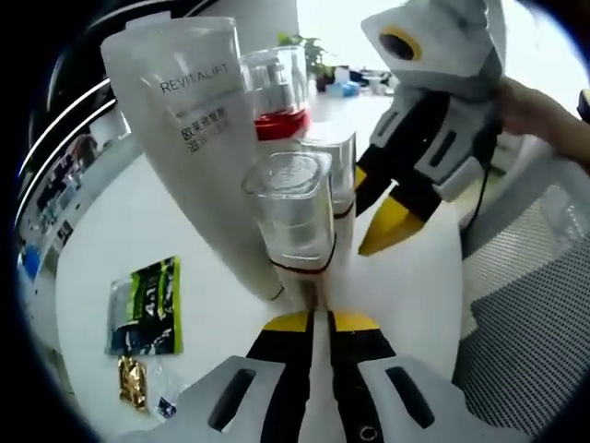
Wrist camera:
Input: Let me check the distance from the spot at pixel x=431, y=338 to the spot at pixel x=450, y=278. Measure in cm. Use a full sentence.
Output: Going straight from the spot at pixel x=431, y=338 to the spot at pixel x=450, y=278 covers 6.2 cm.
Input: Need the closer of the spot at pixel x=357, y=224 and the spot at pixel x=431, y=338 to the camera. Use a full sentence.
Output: In this photo, of the spot at pixel x=357, y=224 and the spot at pixel x=431, y=338, the one closer to the camera is the spot at pixel x=431, y=338.
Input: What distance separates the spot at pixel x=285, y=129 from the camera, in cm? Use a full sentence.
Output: From the viewpoint of this photo, the spot at pixel x=285, y=129 is 8.7 cm away.
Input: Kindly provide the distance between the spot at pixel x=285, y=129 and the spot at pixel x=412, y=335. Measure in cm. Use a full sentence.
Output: The vector from the spot at pixel x=285, y=129 to the spot at pixel x=412, y=335 has a length of 16.5 cm.
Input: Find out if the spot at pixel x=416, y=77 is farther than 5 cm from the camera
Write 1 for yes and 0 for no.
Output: 1
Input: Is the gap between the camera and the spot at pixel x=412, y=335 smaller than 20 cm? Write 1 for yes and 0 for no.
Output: 1
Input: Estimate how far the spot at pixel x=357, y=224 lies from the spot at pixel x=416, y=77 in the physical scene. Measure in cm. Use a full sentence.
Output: The straight-line distance between the spot at pixel x=416, y=77 and the spot at pixel x=357, y=224 is 15.2 cm.
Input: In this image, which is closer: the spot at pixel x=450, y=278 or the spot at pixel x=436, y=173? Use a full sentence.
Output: Comparing the spot at pixel x=450, y=278 with the spot at pixel x=436, y=173, the nearer to the camera is the spot at pixel x=436, y=173.
